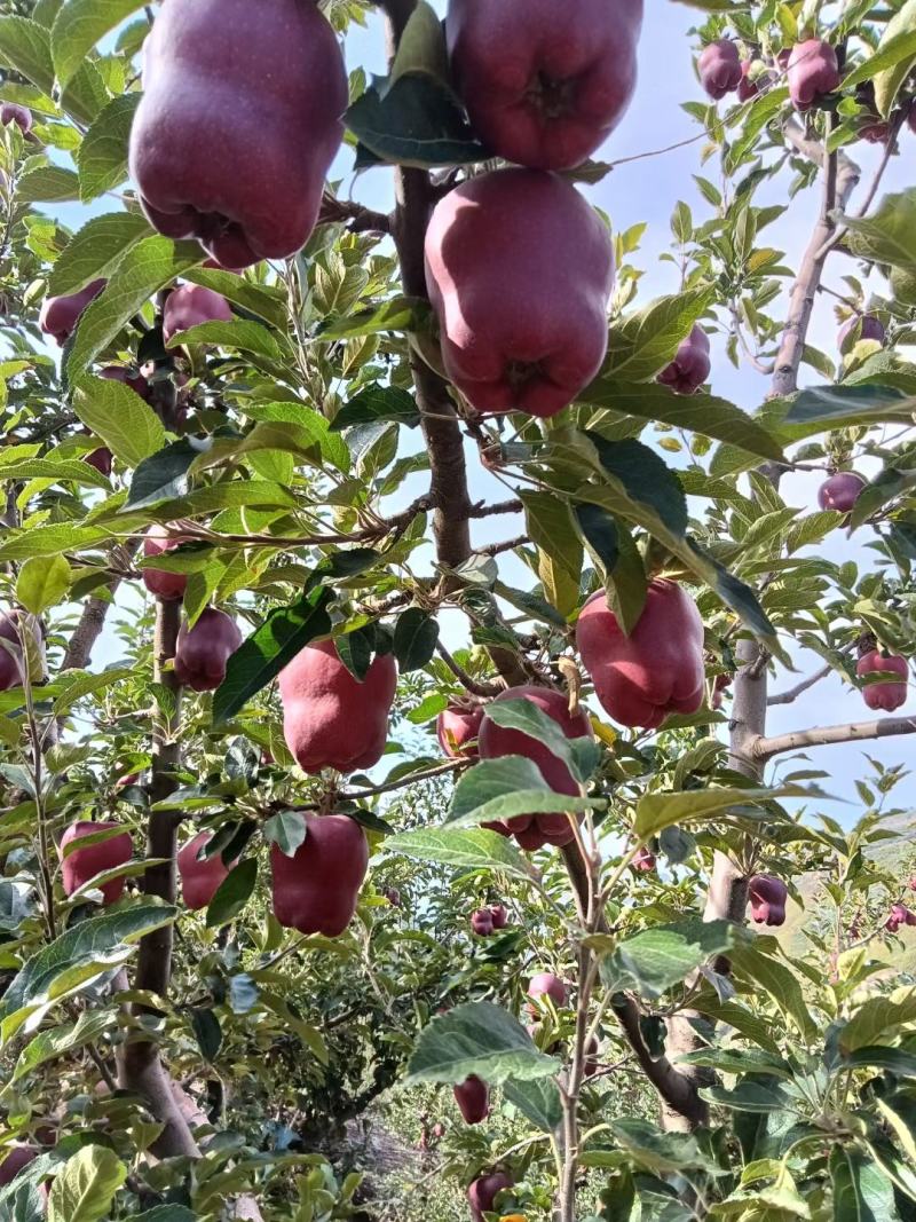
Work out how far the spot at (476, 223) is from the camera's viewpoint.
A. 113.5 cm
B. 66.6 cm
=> B
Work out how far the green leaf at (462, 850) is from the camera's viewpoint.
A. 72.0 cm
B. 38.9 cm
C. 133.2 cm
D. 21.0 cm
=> A
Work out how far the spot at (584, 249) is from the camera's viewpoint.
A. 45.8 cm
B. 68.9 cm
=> B
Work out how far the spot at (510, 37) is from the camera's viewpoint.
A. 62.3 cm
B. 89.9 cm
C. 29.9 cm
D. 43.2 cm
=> A
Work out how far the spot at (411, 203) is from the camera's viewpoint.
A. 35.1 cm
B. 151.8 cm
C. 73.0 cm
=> C
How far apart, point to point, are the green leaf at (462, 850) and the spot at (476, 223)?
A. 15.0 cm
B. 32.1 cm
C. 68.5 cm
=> B
